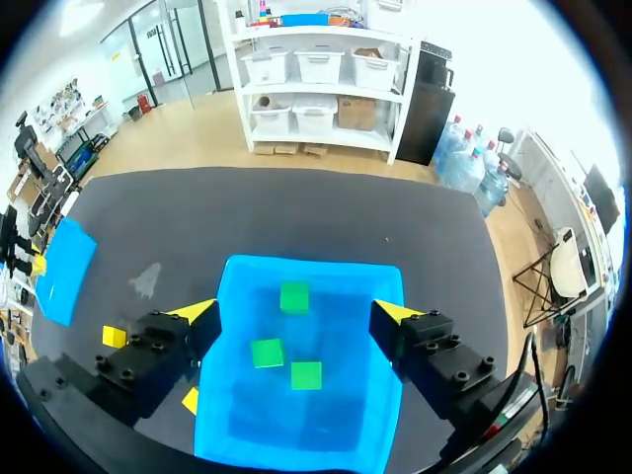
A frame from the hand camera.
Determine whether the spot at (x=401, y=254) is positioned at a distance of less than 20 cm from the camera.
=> Nope.
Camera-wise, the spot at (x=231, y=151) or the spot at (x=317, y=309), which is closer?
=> spot at (x=317, y=309)
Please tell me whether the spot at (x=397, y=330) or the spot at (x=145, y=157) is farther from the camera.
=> spot at (x=145, y=157)
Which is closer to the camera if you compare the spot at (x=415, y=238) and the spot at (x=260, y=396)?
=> spot at (x=260, y=396)
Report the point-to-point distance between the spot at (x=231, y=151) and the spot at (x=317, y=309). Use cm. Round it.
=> 169
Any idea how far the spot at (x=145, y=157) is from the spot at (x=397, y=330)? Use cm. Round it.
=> 261
